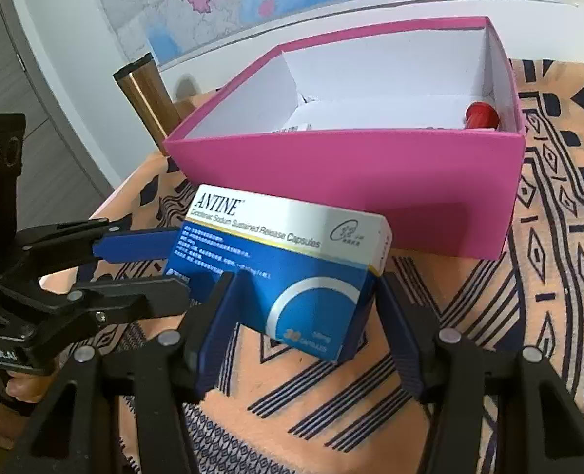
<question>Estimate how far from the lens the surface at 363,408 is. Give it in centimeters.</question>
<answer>15.0 centimeters.</answer>
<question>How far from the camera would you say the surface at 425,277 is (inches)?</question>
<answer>7.6 inches.</answer>
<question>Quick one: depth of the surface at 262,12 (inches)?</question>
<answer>14.6 inches.</answer>
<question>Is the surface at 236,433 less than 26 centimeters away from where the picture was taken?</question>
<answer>Yes.</answer>
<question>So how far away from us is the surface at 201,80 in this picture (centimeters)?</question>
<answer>55.7 centimeters.</answer>
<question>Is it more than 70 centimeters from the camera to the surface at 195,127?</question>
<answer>No.</answer>
